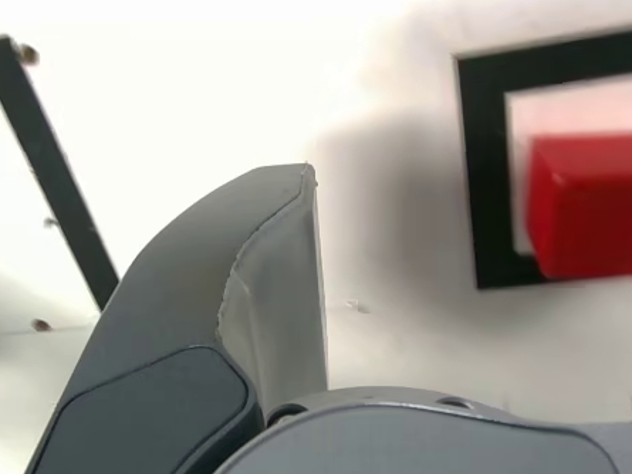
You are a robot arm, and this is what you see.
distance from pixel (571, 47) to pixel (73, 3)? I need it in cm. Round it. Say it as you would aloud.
Nineteen centimetres
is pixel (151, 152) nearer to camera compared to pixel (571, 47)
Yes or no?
No
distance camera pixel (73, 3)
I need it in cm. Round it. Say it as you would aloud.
Twenty-one centimetres
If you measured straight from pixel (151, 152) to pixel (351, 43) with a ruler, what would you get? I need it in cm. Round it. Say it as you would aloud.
Ten centimetres
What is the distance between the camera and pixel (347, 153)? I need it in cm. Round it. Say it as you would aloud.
Twenty-three centimetres
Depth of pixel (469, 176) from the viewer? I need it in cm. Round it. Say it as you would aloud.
Twenty-two centimetres
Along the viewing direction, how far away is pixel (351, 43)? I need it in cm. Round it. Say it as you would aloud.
Twenty centimetres
